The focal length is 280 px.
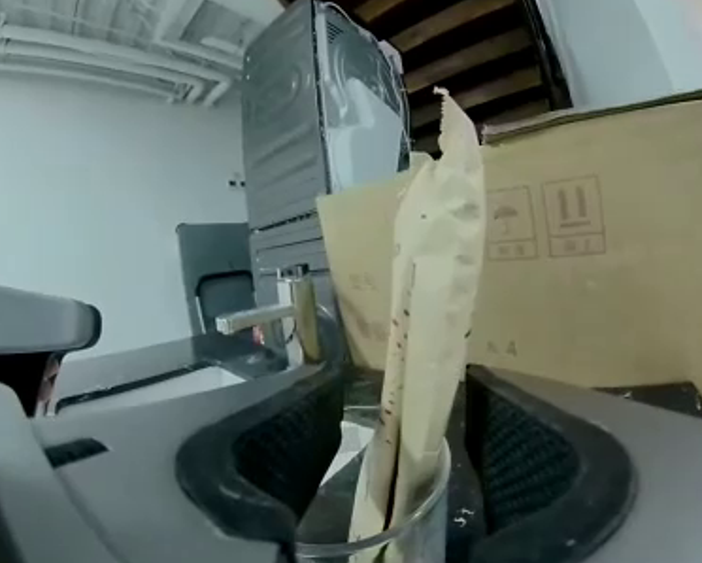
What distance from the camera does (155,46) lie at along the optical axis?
1.471 m

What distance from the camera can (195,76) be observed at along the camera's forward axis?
180.2 centimetres

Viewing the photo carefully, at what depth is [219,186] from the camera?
2388 millimetres

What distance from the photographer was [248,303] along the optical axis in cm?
240.5

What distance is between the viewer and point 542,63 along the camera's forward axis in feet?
3.661

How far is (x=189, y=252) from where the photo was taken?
208.0 cm

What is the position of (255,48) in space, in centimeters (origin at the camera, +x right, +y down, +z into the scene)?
(-44.6, -95.5, 95.0)

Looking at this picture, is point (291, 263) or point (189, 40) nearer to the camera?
point (291, 263)

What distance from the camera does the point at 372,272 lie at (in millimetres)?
386

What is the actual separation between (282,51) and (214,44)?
4.219 feet

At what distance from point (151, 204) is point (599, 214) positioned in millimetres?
2590

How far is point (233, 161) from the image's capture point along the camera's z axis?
2466 millimetres

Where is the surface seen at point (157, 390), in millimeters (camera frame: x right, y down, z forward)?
(-341, 199, 468)

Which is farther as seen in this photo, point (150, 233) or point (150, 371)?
point (150, 233)

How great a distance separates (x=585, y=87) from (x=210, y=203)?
9.017 feet

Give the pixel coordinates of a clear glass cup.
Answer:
(374, 554)

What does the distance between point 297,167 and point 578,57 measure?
50.89 inches

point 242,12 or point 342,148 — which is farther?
point 242,12
